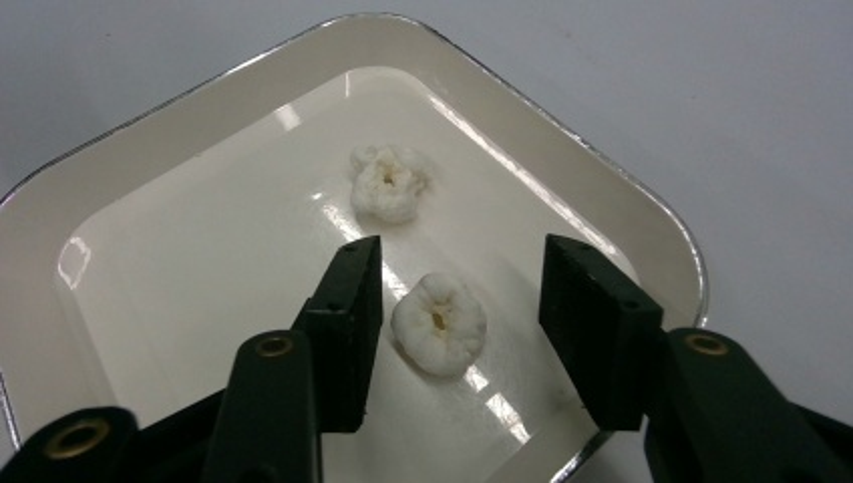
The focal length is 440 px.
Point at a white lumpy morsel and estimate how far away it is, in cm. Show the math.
Position in the image: (439, 316)
Endpoints: (409, 292), (473, 356)
Size in the image = sqrt((473 - 409)^2 + (356 - 292)^2) = 91 px
Real size: about 2.1 cm
Distance = focal length * real size / size in the image = 440 * 2.1 / 91 = 10.2 cm
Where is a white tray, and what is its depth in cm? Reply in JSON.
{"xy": [174, 234], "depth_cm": 13.4}
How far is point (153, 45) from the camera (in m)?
0.184
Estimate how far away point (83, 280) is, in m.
0.128
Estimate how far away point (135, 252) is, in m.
0.131
